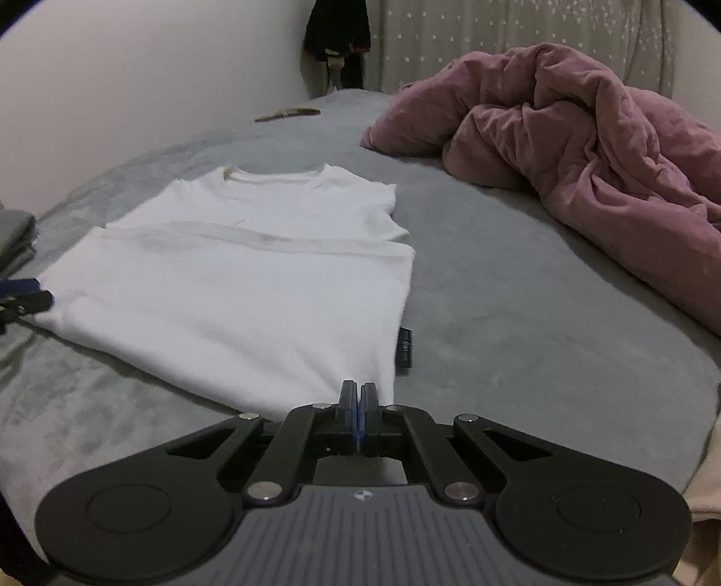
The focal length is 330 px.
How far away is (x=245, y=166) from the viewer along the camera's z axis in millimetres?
475

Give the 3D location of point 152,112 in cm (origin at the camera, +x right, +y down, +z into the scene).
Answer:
(-92.2, -87.1, 106.0)

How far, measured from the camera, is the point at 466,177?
42.3 centimetres

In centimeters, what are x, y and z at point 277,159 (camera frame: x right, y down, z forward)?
(-13.9, -25.0, 49.8)

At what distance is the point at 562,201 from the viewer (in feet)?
1.014

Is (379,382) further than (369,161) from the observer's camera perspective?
No

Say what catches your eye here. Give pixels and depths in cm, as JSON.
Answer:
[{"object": "black label", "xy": [404, 347], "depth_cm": 18.5}]

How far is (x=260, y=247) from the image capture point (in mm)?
255

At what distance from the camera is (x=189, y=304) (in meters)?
0.203

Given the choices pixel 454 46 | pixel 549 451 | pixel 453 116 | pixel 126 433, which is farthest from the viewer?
pixel 454 46

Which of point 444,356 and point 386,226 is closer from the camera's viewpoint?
point 444,356

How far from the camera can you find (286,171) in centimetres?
44.7

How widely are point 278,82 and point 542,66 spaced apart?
2127mm

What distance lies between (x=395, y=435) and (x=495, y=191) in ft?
1.314

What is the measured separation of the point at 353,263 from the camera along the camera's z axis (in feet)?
0.786

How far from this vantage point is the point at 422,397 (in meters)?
0.167

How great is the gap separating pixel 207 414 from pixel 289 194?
0.272 metres

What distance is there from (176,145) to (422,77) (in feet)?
6.799
